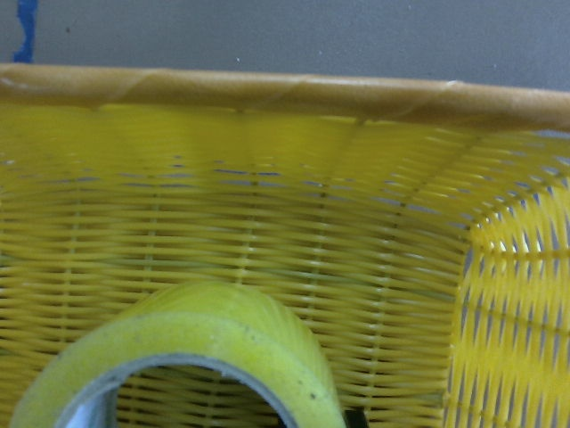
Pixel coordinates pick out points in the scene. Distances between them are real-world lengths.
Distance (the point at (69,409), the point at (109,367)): 1.8cm
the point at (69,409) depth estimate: 12.0cm
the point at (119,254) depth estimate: 18.2cm
